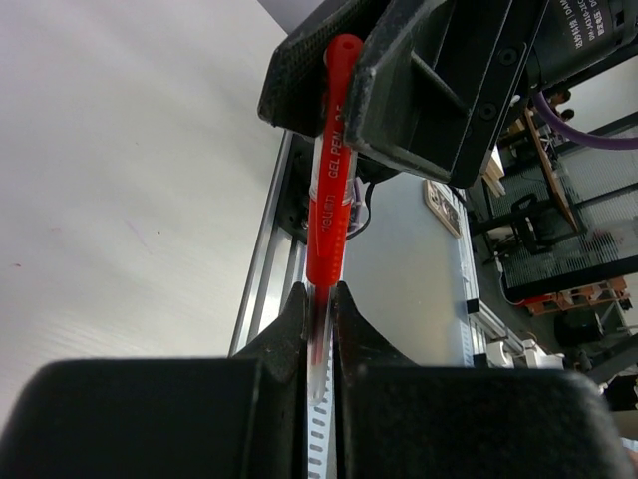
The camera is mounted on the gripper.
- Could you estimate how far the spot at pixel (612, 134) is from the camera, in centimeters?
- ~411.8 cm.
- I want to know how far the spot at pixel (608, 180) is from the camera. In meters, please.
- ~4.050 m.
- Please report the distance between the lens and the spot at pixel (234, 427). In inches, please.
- ~1.3 in.
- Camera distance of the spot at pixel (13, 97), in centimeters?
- ~26.1 cm.
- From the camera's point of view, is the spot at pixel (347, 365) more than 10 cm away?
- No.
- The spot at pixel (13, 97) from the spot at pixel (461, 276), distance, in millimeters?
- ~761 mm.
